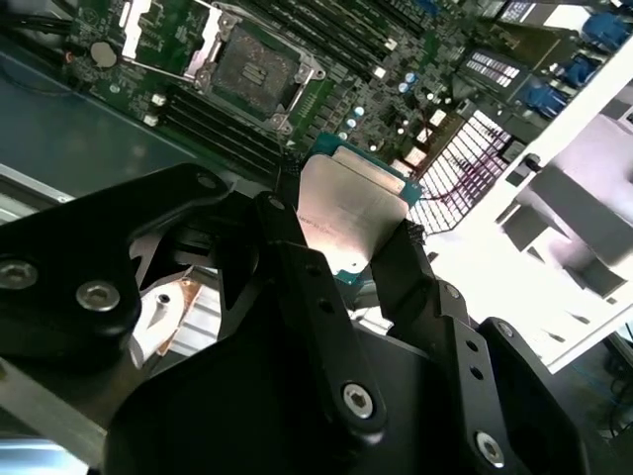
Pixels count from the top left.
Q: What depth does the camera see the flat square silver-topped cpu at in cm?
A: 14.6
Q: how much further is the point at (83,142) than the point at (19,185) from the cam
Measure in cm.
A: 8.8
